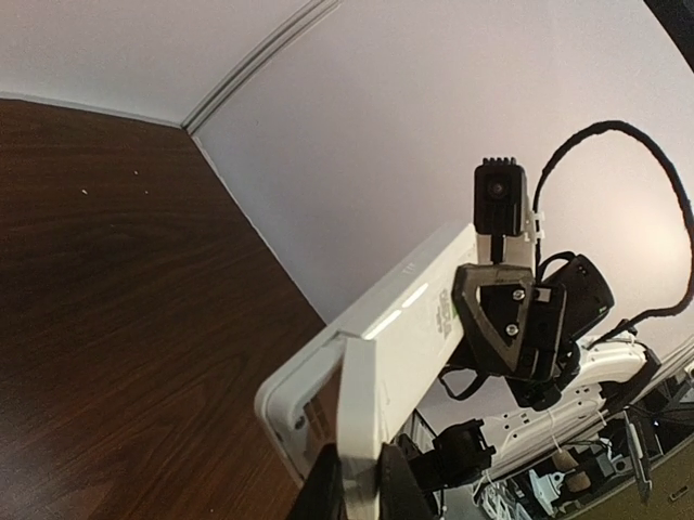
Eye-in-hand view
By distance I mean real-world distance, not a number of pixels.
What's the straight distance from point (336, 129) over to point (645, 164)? 60.8 centimeters
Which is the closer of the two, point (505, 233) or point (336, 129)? point (505, 233)
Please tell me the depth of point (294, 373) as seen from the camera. 9.9 centimeters
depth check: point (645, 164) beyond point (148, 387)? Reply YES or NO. YES
